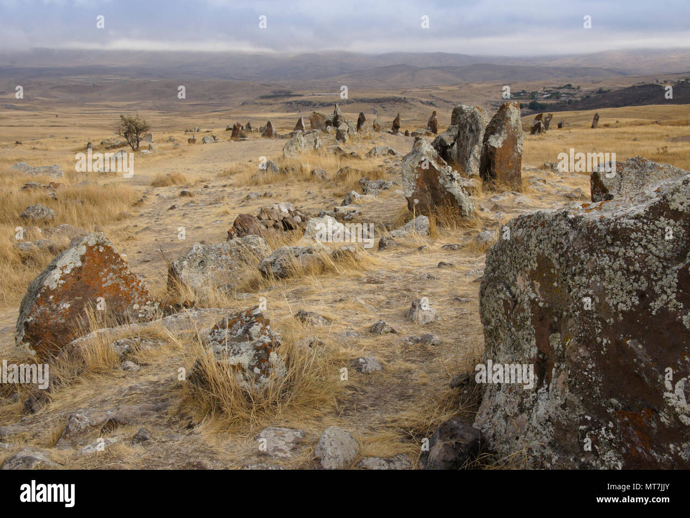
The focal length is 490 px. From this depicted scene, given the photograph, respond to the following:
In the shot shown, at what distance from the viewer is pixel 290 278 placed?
20.3 ft

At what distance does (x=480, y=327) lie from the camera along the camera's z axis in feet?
13.7

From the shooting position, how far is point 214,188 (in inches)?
597

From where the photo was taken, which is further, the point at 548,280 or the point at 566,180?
the point at 566,180

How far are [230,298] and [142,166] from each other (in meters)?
16.9

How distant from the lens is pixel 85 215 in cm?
1145

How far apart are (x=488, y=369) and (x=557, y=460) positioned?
71 cm

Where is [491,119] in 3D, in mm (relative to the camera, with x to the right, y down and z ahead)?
(3410, -3241, 11314)

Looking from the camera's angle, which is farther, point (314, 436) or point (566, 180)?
point (566, 180)

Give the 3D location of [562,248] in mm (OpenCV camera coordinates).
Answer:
(1004, -49, 2251)

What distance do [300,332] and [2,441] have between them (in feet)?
6.85

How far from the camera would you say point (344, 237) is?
810 centimetres

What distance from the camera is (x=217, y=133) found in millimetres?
36150

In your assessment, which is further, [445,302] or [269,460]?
[445,302]

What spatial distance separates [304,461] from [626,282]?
1735mm

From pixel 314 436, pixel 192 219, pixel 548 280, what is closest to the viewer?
pixel 548 280

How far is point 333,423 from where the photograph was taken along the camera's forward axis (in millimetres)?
2891

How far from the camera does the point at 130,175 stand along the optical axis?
17730mm

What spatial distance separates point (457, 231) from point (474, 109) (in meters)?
5.07

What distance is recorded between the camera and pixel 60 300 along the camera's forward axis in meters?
4.60

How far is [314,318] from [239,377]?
4.67ft

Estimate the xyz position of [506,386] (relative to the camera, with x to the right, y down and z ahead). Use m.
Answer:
(0.85, 0.67, 2.57)

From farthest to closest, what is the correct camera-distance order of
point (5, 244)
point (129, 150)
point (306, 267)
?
point (129, 150), point (5, 244), point (306, 267)
